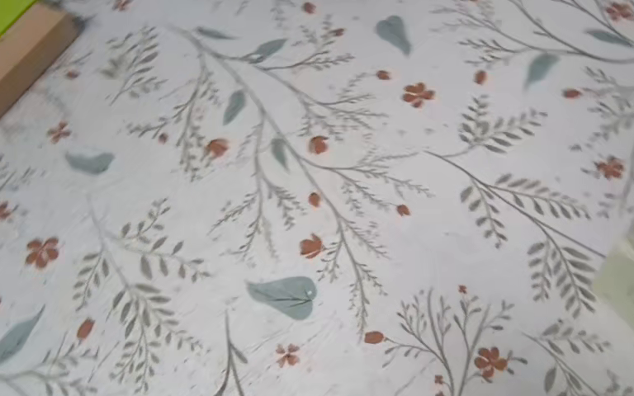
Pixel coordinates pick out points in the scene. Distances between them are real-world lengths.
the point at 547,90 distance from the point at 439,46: 67 mm
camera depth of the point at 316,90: 317 mm
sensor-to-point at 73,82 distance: 355 mm
